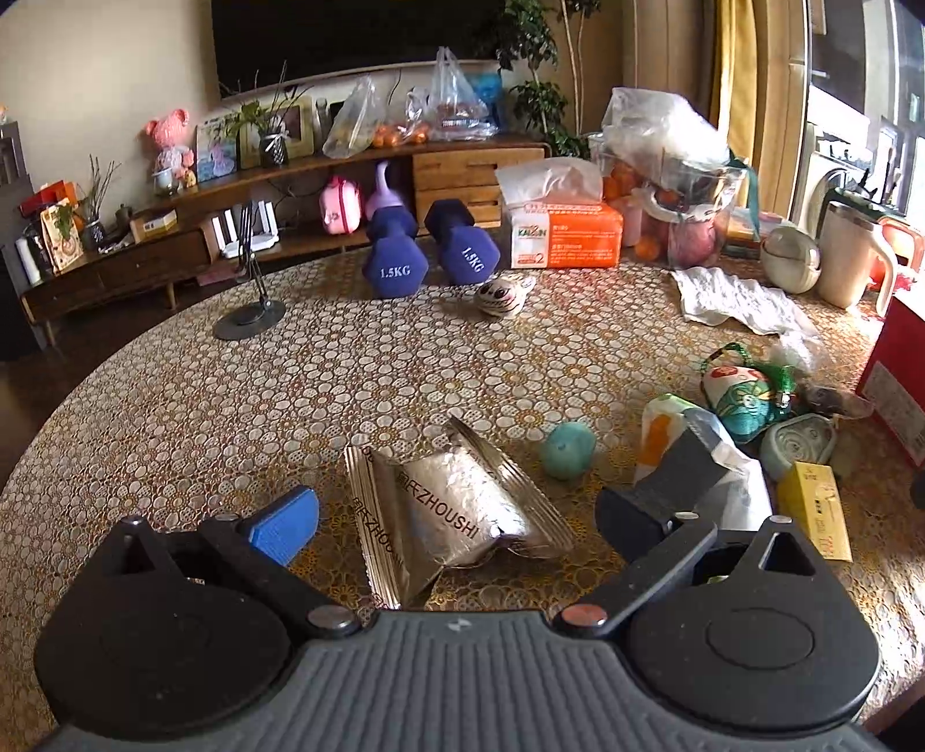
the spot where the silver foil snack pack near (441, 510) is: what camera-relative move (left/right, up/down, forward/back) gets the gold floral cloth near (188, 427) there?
Right: 20.7 cm, down: 2.3 cm, back: 10.8 cm
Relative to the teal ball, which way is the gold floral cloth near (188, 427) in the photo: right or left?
Left
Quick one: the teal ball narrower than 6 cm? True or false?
True
